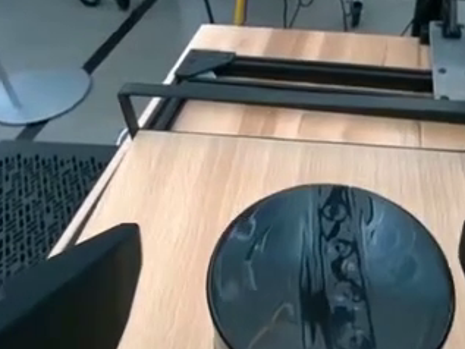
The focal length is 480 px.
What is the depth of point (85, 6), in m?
2.467
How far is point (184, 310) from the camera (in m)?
0.204
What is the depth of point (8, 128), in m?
1.728
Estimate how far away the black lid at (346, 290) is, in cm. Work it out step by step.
Real size ≈ 4.2 cm
Edge pixels: (207, 290), (452, 290)
Size in the image = 452 - 207 = 245 px
Depth = focal length * real size / size in the image = 480 * 4.2 / 245 = 8.2 cm
